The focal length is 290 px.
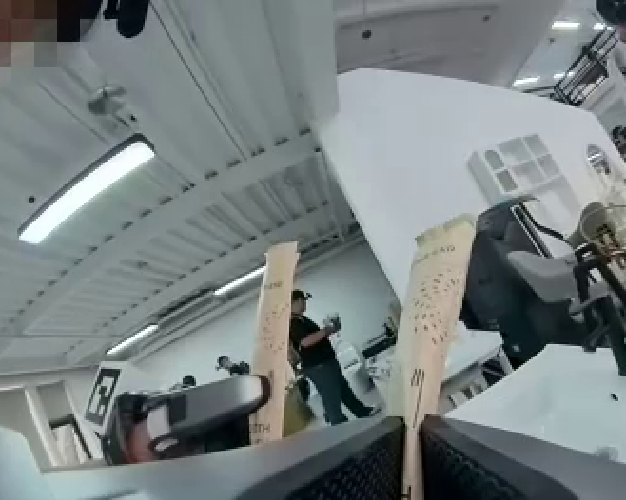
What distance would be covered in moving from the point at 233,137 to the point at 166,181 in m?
0.721

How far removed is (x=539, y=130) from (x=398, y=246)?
2732 millimetres

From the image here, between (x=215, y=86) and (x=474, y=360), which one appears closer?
(x=474, y=360)

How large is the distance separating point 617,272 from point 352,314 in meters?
3.702

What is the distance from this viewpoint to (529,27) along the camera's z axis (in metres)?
4.020

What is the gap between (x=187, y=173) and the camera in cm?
263.9

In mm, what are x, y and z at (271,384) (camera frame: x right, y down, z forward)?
(-34, 96, 204)

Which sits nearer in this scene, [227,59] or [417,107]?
[227,59]

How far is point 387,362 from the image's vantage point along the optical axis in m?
2.078

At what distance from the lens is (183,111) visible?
6.755 ft

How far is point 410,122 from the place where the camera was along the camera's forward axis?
301.7 cm

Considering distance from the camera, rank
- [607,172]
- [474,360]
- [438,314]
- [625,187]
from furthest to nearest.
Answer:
[607,172]
[625,187]
[474,360]
[438,314]

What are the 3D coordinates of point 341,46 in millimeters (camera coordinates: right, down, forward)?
(290, -3814, 4983)

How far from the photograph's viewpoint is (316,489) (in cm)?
6.1

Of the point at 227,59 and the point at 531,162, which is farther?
the point at 531,162

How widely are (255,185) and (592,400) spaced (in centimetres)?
329.6

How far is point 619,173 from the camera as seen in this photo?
8.078 ft

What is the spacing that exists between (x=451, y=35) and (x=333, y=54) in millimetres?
5483

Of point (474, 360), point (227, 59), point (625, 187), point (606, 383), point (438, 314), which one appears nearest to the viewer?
point (438, 314)

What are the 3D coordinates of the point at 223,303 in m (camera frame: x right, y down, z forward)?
(-1.470, 0.833, 4.838)

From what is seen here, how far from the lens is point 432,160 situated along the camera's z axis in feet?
9.340

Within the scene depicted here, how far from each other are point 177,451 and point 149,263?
4.007 metres

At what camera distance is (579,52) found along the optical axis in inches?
149.12
